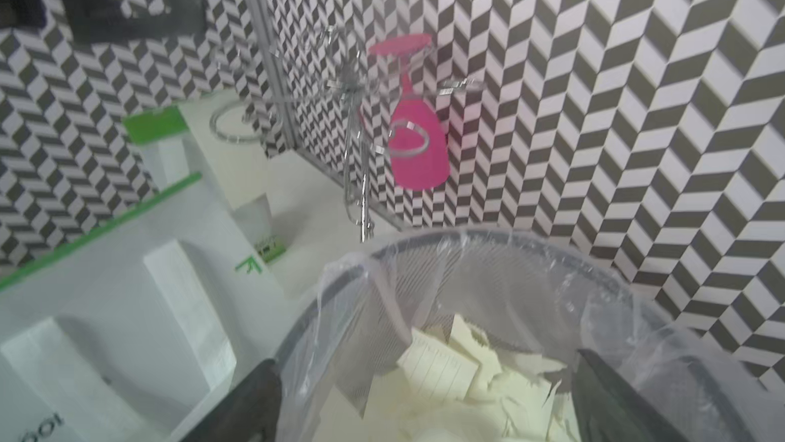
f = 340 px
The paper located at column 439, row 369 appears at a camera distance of 0.27 m.
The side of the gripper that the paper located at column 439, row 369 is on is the right.
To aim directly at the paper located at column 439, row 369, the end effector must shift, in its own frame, down.
